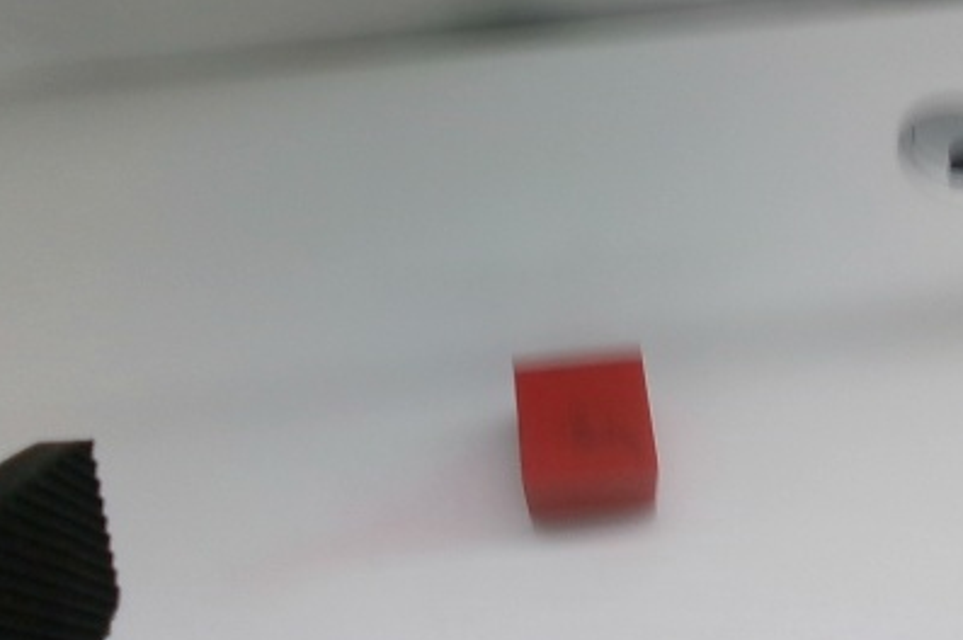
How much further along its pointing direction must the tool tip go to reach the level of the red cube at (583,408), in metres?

The red cube at (583,408): 0.256 metres.

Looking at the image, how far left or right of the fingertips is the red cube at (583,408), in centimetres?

For the red cube at (583,408): 1.5 centimetres to the right.

